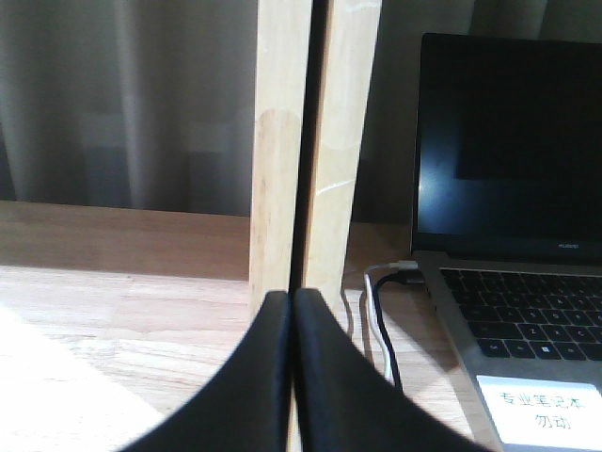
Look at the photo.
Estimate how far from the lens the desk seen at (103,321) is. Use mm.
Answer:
341 millimetres.
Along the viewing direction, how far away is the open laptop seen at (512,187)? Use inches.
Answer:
17.5 inches.
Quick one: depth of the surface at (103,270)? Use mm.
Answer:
398 millimetres.
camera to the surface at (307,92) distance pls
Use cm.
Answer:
17.1 centimetres.
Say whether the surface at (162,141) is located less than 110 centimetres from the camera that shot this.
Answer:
Yes.
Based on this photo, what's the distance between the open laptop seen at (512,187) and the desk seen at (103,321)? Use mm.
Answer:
375 millimetres.
